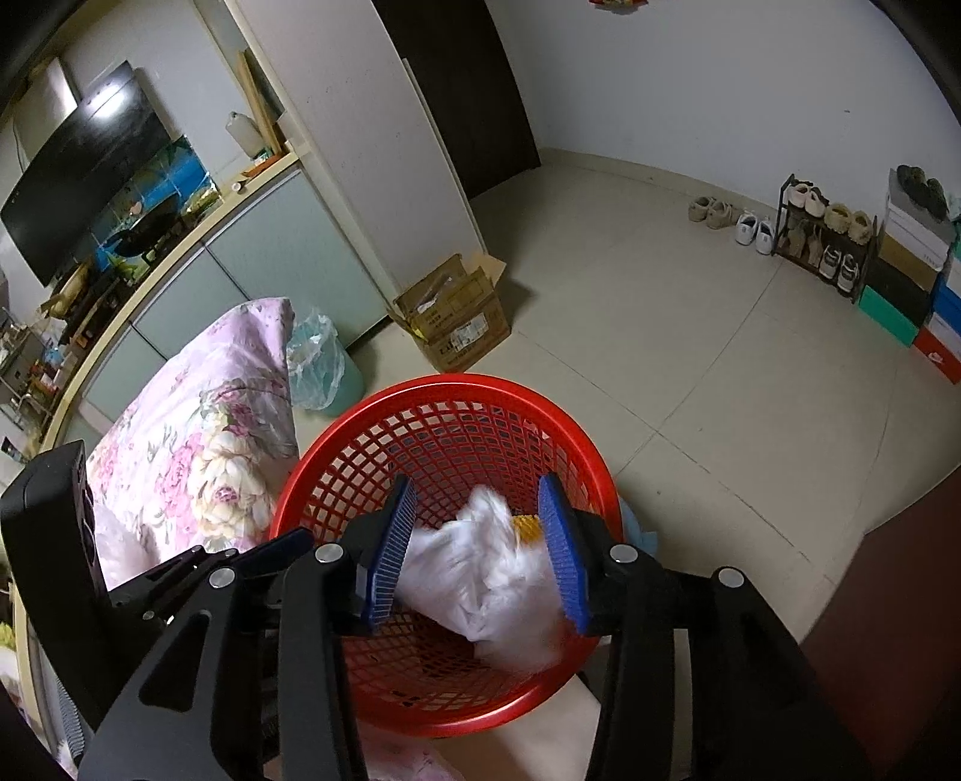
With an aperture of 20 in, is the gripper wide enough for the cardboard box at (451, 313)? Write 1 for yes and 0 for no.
1

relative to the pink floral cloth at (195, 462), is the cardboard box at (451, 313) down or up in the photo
up

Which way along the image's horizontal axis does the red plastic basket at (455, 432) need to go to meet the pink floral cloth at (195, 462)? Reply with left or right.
left

